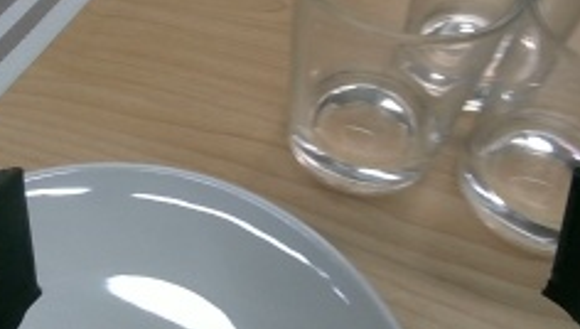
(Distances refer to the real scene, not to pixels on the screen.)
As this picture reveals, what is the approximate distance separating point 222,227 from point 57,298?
6.0cm

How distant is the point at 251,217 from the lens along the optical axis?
7.20 inches

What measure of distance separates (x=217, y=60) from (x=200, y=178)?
3.70 inches

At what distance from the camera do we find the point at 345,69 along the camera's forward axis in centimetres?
16.8

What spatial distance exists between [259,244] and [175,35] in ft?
0.454

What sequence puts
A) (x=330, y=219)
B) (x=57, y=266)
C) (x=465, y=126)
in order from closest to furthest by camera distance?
(x=57, y=266) < (x=330, y=219) < (x=465, y=126)

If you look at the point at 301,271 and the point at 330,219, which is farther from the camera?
the point at 330,219

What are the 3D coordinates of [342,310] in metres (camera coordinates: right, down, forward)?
(0.016, 0.045, 0.168)

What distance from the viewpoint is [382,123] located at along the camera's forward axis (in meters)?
0.181

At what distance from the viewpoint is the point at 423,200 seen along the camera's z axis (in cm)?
22.2

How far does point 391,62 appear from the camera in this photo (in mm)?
159

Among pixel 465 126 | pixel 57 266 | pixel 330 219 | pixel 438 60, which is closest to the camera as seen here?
pixel 438 60

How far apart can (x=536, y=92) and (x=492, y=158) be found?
37 millimetres

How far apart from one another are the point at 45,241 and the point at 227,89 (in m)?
0.109

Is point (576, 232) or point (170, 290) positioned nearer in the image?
point (576, 232)

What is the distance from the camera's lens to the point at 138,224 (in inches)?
7.29

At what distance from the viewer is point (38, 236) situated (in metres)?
0.179

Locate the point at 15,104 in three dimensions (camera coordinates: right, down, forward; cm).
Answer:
(-12.6, -2.8, 23.4)

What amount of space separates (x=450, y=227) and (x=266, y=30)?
136 millimetres

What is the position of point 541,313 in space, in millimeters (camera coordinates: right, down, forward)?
(88, 52, 196)

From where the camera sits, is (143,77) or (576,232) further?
(143,77)

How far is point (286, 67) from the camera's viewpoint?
26.2 cm

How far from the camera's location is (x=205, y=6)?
28.7 cm
